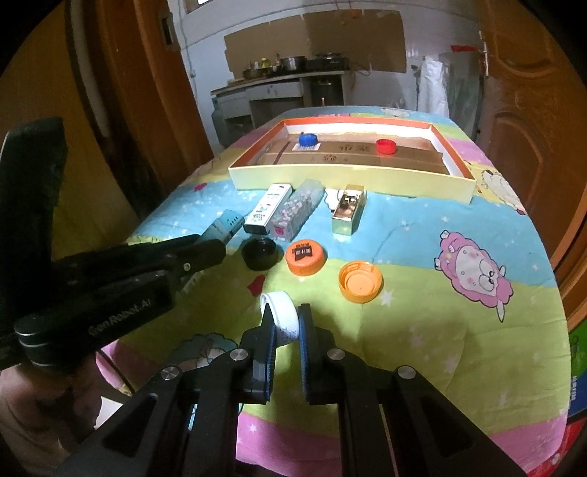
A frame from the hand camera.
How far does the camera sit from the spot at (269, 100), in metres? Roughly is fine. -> 1.73 metres
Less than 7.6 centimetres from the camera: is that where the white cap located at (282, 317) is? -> no
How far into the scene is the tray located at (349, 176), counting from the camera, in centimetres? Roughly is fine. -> 23 centimetres
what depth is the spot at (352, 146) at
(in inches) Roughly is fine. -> 12 inches
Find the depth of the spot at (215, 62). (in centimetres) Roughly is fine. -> 181 centimetres
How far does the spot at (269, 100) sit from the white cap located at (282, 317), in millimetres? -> 2159 millimetres
